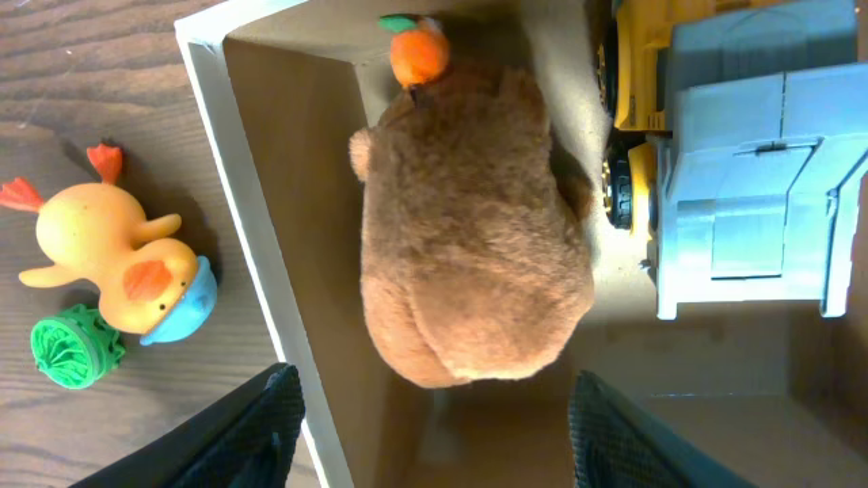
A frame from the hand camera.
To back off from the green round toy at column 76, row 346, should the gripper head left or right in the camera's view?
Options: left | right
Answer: right
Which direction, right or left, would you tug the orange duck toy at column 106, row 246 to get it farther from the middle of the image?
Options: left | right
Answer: left
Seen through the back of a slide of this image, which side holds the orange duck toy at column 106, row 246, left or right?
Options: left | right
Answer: right
